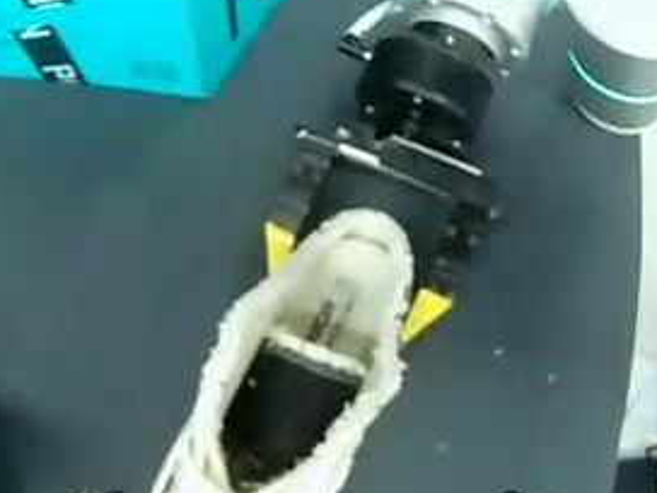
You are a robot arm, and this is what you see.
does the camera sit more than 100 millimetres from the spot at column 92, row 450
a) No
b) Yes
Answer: b)
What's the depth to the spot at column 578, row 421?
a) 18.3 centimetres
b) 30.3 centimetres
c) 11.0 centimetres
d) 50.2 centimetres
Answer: b)
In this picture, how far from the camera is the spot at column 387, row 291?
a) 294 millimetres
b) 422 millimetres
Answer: a)
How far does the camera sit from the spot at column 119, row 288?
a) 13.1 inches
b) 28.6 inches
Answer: a)
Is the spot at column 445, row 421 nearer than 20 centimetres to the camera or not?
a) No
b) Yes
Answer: a)
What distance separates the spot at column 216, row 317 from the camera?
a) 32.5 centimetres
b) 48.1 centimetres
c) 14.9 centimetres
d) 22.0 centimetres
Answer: a)
